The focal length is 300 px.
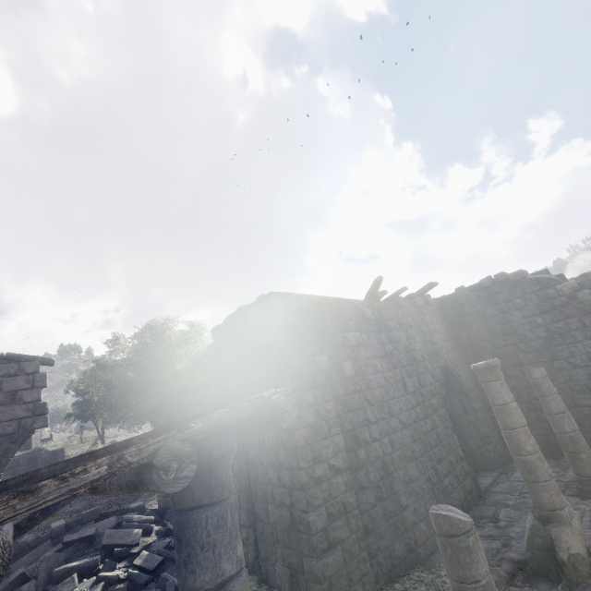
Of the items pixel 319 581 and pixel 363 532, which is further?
pixel 363 532

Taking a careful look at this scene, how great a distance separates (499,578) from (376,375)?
4680mm

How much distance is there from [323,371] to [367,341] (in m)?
2.70

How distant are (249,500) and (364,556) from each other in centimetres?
307

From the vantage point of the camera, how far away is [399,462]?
7879 millimetres

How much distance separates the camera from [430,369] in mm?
10828

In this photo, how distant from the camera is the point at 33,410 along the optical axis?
8969 mm

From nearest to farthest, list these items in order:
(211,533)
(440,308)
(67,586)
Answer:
1. (211,533)
2. (67,586)
3. (440,308)

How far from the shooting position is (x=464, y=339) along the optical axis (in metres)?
12.8

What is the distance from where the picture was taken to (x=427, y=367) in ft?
35.3

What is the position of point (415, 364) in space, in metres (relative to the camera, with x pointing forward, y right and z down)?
(10.37, 4.20, 2.41)

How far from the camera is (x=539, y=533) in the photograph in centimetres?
575

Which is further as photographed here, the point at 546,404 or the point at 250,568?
the point at 546,404

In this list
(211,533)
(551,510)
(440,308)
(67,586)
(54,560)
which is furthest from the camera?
(440,308)

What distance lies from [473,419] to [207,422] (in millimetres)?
12416

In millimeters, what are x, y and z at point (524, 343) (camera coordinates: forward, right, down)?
(11477, 8876, 1883)

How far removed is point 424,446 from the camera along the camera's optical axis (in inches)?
346

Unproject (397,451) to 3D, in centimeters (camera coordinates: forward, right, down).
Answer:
(801, 277, 422)

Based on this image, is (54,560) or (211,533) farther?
(54,560)

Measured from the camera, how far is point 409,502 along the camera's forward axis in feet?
24.7

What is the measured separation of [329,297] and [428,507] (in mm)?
6182

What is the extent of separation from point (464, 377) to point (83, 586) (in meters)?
13.7

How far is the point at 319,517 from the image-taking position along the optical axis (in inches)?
221
